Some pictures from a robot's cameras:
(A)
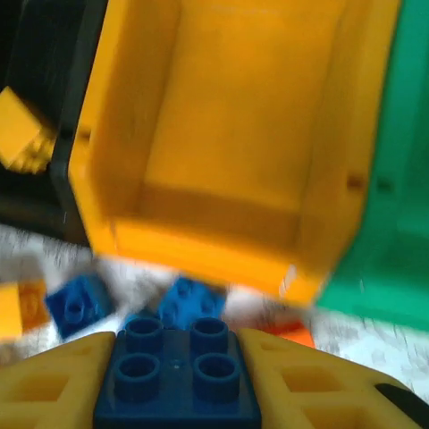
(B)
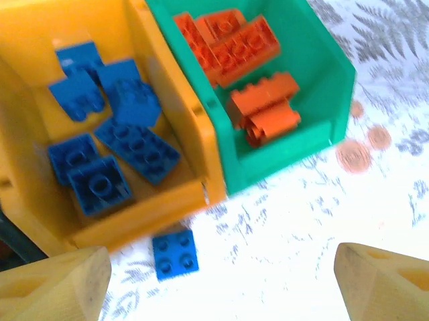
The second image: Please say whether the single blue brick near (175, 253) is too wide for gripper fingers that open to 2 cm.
yes
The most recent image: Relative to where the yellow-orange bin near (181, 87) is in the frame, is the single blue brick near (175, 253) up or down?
down
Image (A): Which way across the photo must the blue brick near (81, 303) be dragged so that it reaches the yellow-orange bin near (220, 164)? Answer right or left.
right
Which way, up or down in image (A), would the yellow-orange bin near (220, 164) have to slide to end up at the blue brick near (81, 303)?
down
